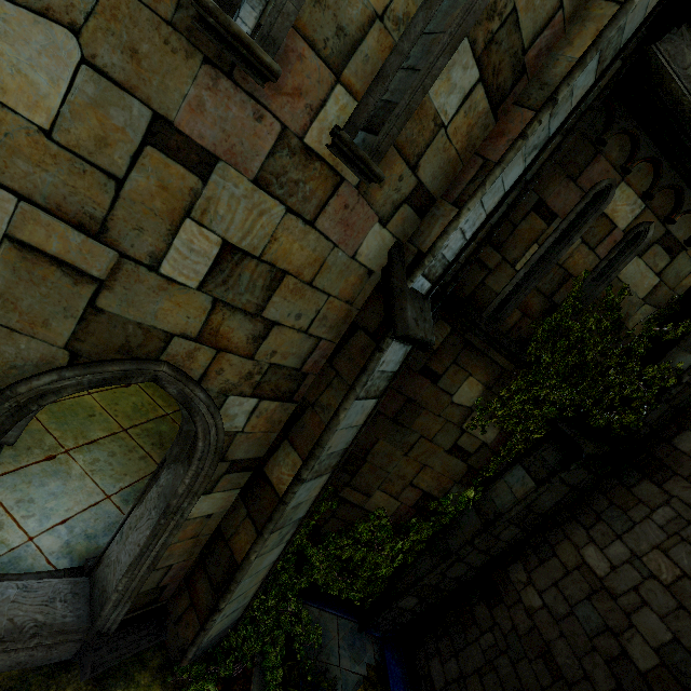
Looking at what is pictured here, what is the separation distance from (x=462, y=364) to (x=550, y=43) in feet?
13.0

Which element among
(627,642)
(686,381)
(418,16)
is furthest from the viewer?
(686,381)

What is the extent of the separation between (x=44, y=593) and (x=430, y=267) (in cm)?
594

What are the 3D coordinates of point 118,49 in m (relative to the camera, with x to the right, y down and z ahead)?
(-1.28, -1.67, 1.95)

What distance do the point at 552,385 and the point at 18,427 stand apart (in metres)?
6.78

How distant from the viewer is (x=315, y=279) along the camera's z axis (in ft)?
10.3

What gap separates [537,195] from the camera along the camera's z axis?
488cm

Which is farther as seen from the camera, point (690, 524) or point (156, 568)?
point (690, 524)

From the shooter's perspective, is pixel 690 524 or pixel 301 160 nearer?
pixel 301 160

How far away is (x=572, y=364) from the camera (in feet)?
18.9

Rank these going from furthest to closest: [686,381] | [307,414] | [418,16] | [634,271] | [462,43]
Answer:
[634,271] > [686,381] > [307,414] > [462,43] > [418,16]

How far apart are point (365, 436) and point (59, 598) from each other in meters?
4.43

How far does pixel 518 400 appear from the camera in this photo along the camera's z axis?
5.82 meters

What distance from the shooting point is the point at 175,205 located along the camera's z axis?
2.35 metres

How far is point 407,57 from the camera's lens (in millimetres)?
2691

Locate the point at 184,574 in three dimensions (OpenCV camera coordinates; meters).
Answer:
(-2.20, 3.12, 4.70)

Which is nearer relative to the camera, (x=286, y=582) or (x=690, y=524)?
(x=690, y=524)

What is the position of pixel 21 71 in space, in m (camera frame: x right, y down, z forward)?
(-1.78, -1.50, 1.89)

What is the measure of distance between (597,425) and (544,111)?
15.4ft

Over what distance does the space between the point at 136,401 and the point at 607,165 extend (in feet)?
31.8

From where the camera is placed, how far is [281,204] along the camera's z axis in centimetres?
263

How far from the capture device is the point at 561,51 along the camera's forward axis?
3.05 m

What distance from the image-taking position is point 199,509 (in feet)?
13.3
